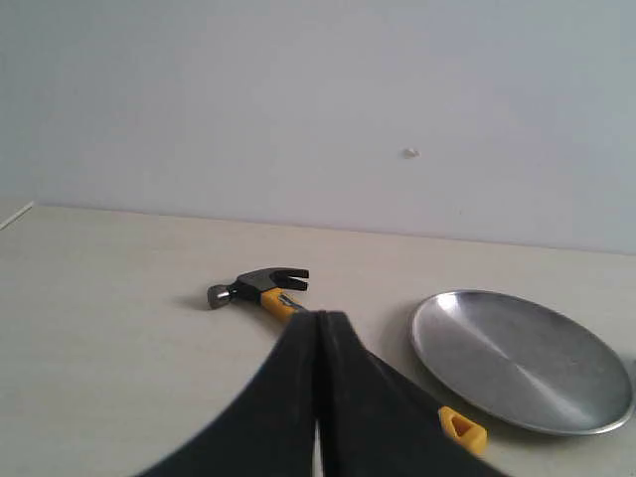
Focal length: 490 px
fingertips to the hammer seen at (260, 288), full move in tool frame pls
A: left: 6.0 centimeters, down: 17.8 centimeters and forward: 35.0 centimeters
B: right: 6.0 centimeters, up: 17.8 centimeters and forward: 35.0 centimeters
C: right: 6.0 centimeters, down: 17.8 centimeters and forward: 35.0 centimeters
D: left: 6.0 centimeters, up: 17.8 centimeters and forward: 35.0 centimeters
A
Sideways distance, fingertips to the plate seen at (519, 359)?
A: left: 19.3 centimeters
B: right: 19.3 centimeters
B
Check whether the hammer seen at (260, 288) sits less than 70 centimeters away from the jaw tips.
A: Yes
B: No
A
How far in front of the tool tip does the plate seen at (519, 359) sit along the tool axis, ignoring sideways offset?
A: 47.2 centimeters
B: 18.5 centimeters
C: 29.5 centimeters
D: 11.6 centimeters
C
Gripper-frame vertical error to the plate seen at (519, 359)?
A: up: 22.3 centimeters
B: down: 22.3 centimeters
B
